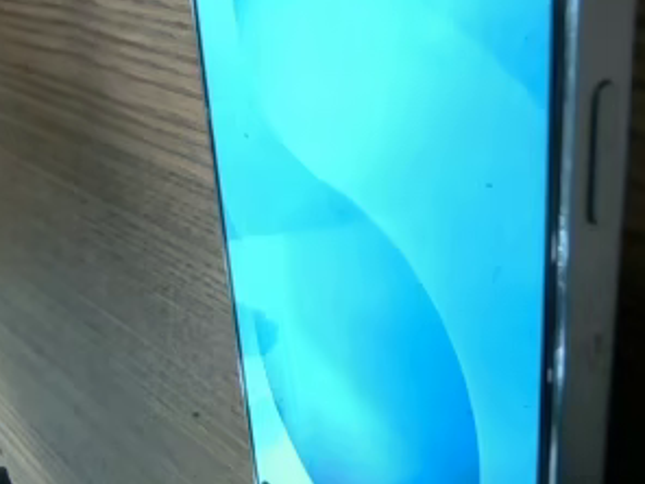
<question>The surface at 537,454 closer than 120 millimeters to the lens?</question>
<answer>Yes.</answer>
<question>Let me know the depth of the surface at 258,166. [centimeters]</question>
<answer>The depth is 10.1 centimeters.</answer>
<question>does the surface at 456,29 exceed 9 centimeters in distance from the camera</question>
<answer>No.</answer>
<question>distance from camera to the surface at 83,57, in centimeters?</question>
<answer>About 14.3 centimeters.</answer>
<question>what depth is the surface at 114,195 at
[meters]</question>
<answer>I'd estimate 0.151 meters.</answer>
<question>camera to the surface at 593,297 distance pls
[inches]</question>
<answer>Its depth is about 2.8 inches.</answer>
